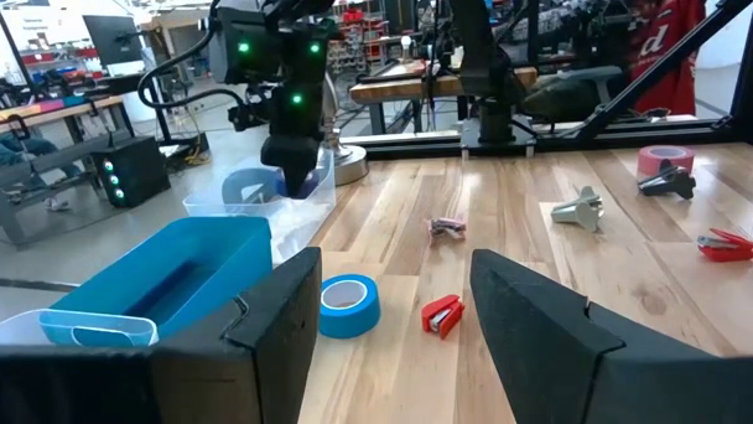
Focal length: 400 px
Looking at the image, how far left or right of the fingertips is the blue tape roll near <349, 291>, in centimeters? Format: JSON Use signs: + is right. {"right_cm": -2.3}
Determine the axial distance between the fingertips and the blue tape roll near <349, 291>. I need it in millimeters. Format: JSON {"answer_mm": 232}
